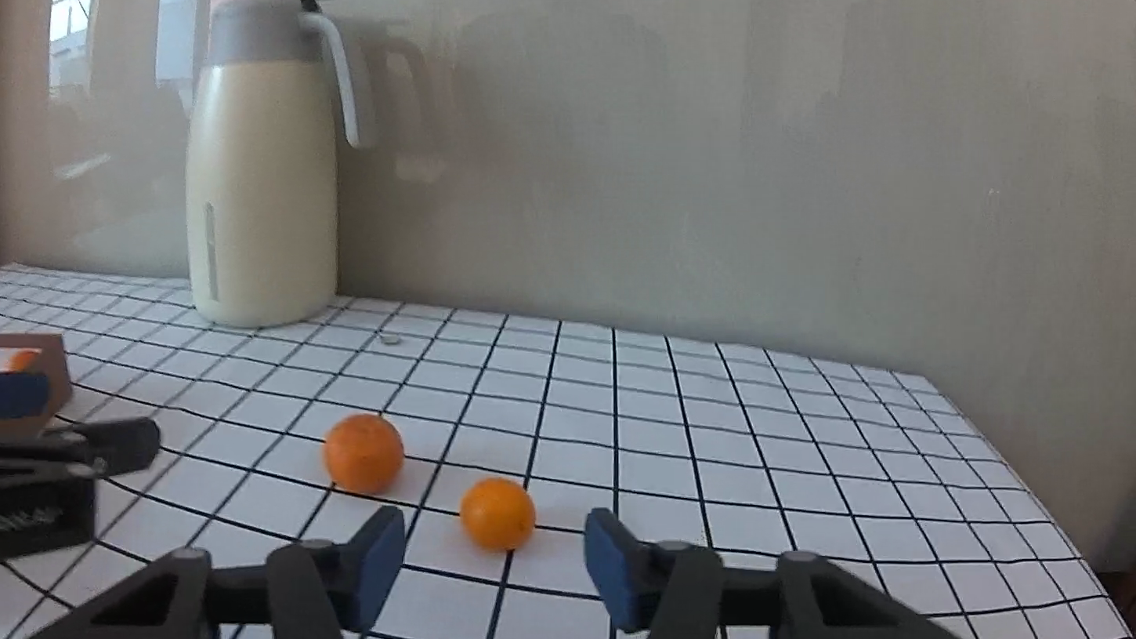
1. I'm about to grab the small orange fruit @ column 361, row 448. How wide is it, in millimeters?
39
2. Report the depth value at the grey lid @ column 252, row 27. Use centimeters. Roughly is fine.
36
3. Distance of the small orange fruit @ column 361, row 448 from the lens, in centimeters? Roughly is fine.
27
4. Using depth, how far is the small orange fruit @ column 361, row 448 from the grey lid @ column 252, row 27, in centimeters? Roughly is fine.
34
